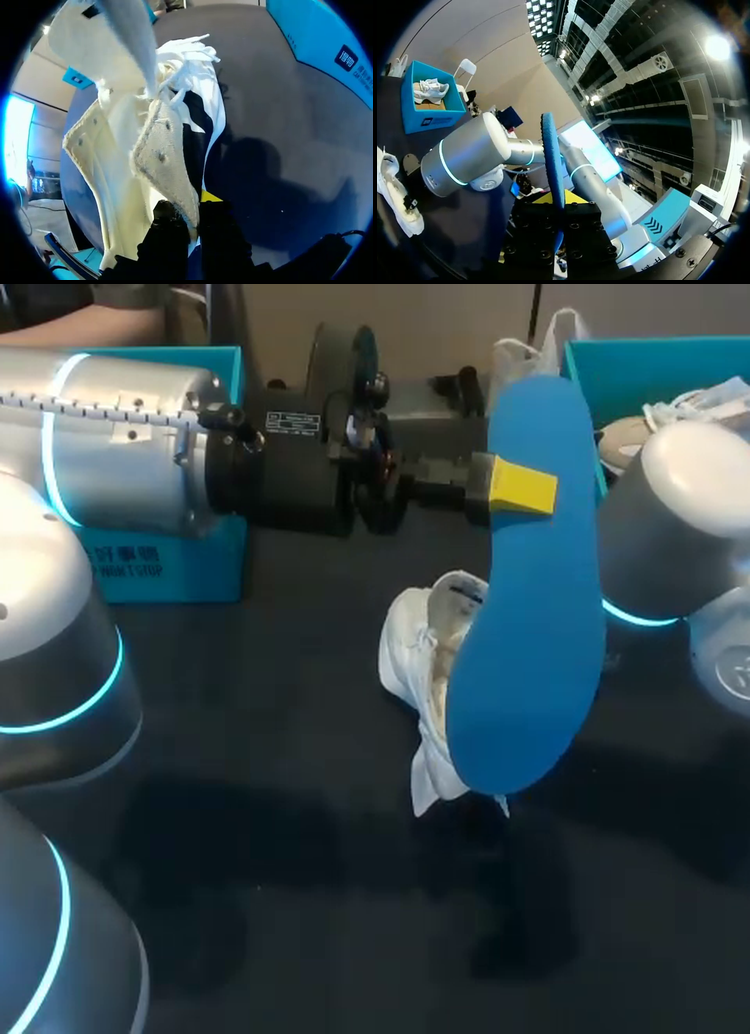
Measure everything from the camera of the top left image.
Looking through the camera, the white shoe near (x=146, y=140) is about 2.2 inches away.
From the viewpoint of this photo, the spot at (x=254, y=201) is 4.9 inches away.
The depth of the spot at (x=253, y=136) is 5.4 inches.
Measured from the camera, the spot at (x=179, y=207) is 2.4 inches away.
